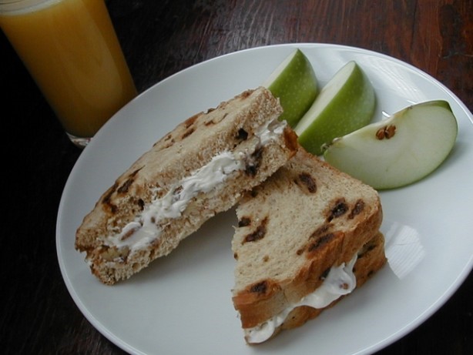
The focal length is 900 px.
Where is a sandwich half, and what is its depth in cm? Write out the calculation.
Pixel: (185, 182)
Edge pixels: (86, 259), (280, 107)
Apparent span = sqrt((280 - 86)^2 + (259 - 107)^2) = 246 px
Physical span ≈ 12.6 cm
Depth = focal length * physical span / apparent span = 900 * 12.6 / 246 = 46.1 cm
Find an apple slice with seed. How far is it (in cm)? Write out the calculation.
Pixel: (397, 146)
Edge pixels: (336, 166), (456, 125)
Apparent span = sqrt((456 - 336)^2 + (166 - 125)^2) = 127 px
Physical span ≈ 6.5 cm
Depth = focal length * physical span / apparent span = 900 * 6.5 / 127 = 46.1 cm
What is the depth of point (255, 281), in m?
0.411
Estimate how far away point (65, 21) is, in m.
0.497
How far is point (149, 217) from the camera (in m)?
0.455
